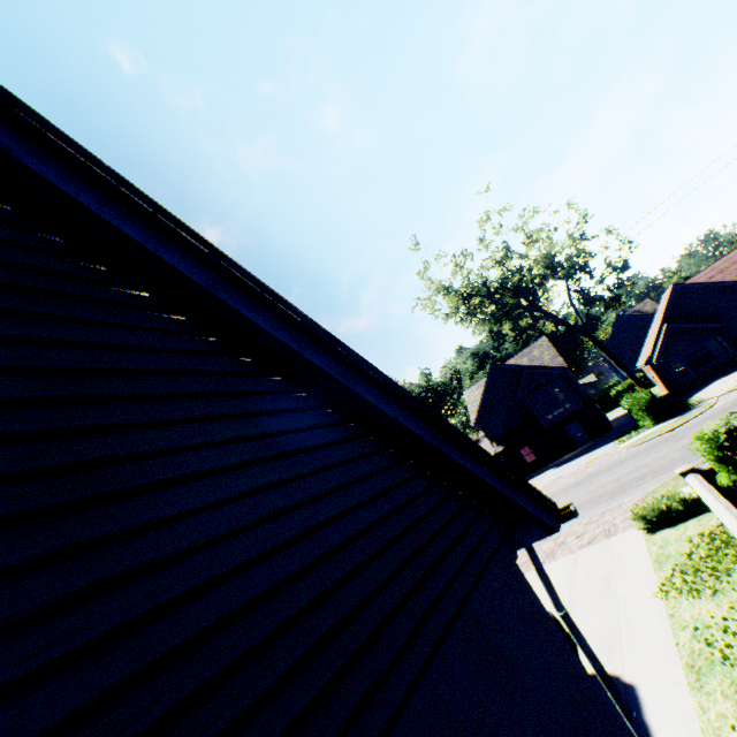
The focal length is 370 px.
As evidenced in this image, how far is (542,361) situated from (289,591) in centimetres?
4112

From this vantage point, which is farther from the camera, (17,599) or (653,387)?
(653,387)

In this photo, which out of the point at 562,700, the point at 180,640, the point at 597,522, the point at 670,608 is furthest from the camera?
the point at 597,522

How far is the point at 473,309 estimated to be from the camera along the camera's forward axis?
3088cm

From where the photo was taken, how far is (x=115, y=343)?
1951mm

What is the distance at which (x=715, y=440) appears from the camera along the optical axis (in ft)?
31.6

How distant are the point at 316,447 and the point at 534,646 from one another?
251 centimetres

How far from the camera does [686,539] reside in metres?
9.30

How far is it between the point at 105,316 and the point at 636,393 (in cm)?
3290

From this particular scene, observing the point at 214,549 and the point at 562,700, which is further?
the point at 562,700

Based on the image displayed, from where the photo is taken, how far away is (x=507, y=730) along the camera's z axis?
2.27 m

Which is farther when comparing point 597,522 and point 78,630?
point 597,522

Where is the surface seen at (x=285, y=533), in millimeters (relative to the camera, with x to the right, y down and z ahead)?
(-450, 891, 1987)

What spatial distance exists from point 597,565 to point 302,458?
1203 cm

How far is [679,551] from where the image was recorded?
9.02m

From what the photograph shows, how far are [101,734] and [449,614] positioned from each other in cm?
206

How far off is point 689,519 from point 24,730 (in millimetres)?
13818

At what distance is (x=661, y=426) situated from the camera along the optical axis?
74.6ft

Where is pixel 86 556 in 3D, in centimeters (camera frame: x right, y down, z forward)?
(-102, 68, 133)

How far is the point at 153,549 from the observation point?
150 centimetres

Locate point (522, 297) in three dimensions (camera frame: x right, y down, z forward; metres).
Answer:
(10.91, -5.02, 26.14)

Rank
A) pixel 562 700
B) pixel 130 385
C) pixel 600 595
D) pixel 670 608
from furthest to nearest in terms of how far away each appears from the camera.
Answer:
1. pixel 600 595
2. pixel 670 608
3. pixel 562 700
4. pixel 130 385

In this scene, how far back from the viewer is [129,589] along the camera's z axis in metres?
1.36
